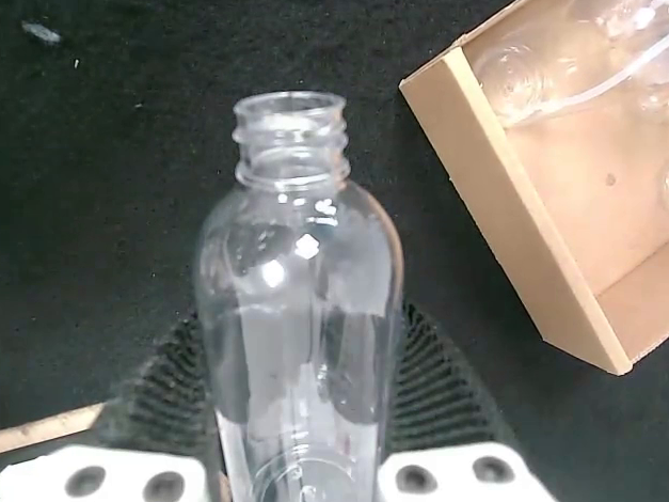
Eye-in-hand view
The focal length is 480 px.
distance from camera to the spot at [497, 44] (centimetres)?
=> About 23.0 cm
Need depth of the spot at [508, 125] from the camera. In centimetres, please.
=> About 23.7 cm
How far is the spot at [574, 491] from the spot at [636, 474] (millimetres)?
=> About 41 mm
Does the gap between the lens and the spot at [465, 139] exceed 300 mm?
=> No
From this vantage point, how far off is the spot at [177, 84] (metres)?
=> About 0.205 m
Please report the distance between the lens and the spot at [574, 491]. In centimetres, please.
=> About 27.1 cm
